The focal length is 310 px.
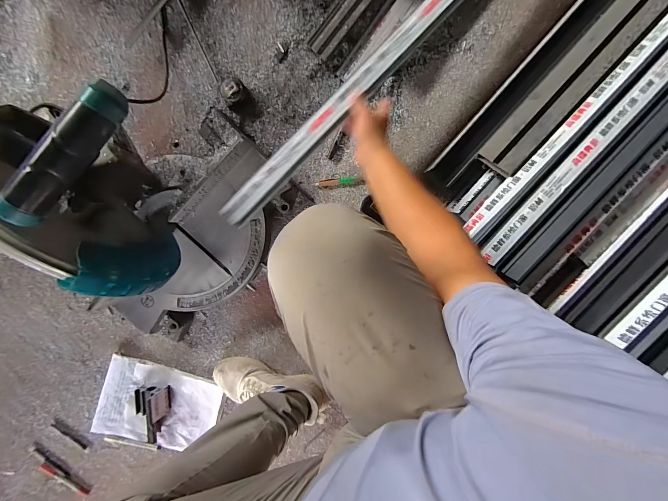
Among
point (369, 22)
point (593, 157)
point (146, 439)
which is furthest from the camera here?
point (146, 439)

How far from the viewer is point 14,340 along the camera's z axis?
2.542 ft

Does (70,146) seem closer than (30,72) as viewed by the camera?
Yes

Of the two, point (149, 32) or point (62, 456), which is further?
point (62, 456)

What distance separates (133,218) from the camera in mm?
526

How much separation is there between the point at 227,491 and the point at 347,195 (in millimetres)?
584

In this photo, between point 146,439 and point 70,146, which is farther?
point 146,439

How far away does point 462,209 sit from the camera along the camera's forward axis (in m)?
0.678

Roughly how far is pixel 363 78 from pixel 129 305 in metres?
0.675

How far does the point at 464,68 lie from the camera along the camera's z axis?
69.9 centimetres

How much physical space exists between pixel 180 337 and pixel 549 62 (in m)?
1.035

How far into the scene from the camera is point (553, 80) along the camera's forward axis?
63.0 centimetres

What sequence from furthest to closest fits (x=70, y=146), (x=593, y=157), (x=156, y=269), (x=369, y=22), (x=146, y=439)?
(x=146, y=439)
(x=369, y=22)
(x=593, y=157)
(x=156, y=269)
(x=70, y=146)

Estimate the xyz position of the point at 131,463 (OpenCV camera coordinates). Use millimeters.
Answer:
(-536, 566, 814)

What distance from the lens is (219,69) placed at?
698 millimetres

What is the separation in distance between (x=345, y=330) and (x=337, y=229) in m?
0.092

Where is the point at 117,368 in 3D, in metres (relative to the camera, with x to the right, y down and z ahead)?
(-0.541, 0.293, 0.765)

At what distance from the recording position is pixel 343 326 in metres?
0.278

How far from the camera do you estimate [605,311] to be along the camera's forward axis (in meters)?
0.610

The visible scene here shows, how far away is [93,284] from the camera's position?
1.130ft

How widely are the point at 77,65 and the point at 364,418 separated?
935 millimetres

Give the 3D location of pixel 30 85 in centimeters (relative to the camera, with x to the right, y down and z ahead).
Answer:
(-69.2, -37.7, 69.9)

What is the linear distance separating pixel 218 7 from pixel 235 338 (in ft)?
2.526
